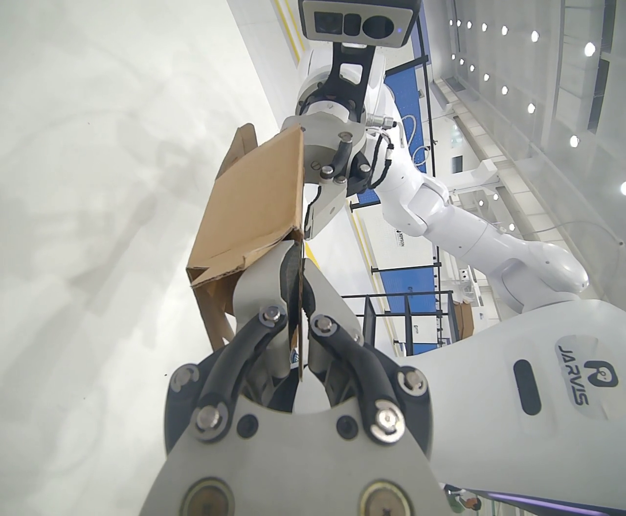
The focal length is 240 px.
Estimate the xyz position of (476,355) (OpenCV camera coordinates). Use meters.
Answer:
(0.282, 0.149, 0.359)

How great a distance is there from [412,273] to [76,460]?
4.443m

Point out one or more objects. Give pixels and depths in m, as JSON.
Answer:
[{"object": "thin cardboard wall", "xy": [254, 200], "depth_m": 0.137}]

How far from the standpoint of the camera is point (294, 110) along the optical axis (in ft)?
7.127

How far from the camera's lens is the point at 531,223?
4.011 m

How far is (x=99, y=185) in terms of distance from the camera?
0.734ft

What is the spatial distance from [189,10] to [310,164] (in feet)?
1.326

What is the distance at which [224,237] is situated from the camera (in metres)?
0.130

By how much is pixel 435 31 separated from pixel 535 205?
419.5 centimetres

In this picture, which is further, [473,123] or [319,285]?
[473,123]

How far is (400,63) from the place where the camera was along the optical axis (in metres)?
2.191

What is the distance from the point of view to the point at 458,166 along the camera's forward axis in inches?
200.81

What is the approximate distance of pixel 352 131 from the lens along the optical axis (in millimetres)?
189

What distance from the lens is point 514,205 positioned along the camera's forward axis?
4.364 meters

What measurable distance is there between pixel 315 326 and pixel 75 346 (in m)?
0.234

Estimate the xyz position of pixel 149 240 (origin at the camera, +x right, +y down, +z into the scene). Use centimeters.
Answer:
(-17.4, -2.6, 26.8)

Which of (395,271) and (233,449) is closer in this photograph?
(233,449)

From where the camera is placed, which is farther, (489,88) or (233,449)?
(489,88)
